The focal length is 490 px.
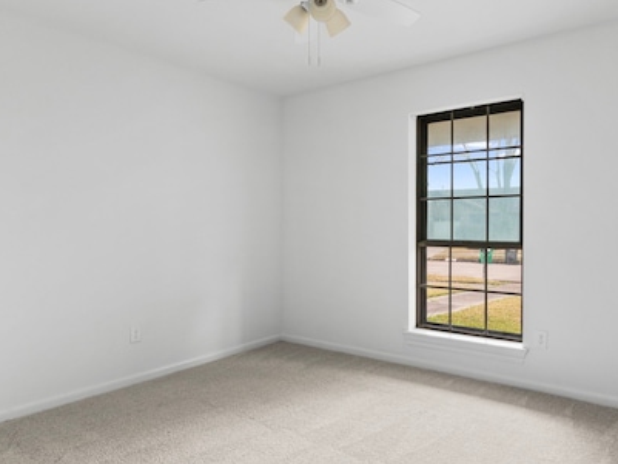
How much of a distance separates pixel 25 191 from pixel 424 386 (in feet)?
10.0

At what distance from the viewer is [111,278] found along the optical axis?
3787 mm

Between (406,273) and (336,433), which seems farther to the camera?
(406,273)

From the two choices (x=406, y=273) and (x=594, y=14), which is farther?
(x=406, y=273)

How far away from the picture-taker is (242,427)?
301 cm

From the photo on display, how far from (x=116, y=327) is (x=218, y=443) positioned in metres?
1.45

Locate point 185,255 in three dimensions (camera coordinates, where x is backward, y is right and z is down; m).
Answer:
(-4.28, -1.04, 0.20)

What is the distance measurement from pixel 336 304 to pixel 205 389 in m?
1.51

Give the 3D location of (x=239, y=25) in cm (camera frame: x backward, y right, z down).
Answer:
(-337, -46, -140)

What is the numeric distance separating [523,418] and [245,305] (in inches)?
105

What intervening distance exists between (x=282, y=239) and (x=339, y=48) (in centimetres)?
211

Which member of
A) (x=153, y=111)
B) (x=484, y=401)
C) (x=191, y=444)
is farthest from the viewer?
(x=153, y=111)

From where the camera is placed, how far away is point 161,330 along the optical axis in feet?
13.4

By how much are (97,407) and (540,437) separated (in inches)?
110

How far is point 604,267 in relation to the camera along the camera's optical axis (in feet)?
10.5

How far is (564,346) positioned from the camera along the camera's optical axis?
3.37 metres

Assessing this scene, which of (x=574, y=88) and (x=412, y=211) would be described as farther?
(x=412, y=211)

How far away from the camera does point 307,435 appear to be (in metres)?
2.88

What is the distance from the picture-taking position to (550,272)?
3.42 metres

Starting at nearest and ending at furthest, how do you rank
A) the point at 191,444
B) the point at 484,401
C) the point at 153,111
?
the point at 191,444 < the point at 484,401 < the point at 153,111

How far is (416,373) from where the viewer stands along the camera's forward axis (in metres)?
3.96

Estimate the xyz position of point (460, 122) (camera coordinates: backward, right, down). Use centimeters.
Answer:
(-408, 128, -92)

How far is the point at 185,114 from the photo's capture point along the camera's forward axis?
426cm
